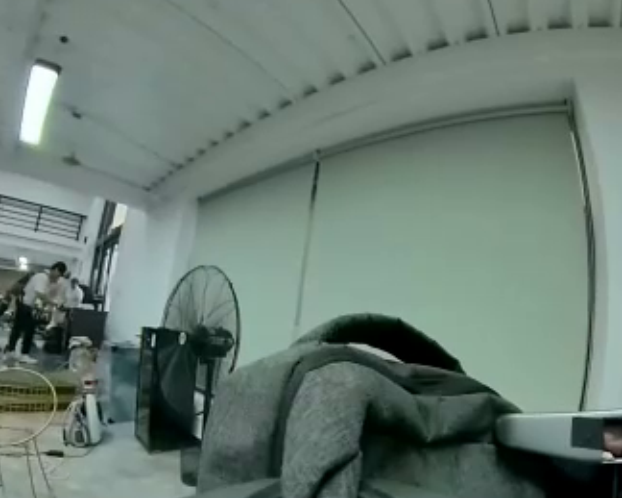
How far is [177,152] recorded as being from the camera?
363.2 cm

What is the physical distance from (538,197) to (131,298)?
5212 mm

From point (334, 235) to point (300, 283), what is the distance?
19.44 inches

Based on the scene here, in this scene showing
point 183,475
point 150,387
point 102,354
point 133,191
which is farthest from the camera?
point 133,191

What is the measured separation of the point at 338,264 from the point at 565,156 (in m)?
1.75

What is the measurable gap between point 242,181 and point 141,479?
3216 millimetres

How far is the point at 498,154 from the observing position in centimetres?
184.1

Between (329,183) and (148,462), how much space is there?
2.98 m

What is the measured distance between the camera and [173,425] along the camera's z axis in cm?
228.7

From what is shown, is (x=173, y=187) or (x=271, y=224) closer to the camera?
(x=271, y=224)

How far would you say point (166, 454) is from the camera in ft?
6.95

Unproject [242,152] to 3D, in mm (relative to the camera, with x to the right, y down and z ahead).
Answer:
(-694, -1009, 3078)

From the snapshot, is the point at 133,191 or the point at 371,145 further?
the point at 133,191

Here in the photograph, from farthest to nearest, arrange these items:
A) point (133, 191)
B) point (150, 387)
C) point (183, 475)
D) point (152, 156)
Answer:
point (133, 191) → point (152, 156) → point (150, 387) → point (183, 475)

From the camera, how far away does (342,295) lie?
216.6cm

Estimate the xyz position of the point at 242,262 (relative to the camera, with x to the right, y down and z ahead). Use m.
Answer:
(-0.714, 0.126, 3.058)

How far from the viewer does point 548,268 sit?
1418 millimetres

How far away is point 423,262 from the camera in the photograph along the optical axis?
188.4cm

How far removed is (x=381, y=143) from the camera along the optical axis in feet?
8.10

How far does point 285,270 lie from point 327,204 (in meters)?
0.68

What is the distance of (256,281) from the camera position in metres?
2.83

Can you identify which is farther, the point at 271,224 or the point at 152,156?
the point at 152,156

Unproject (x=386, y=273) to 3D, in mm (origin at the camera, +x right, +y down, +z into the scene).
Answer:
(530, 162, 2012)
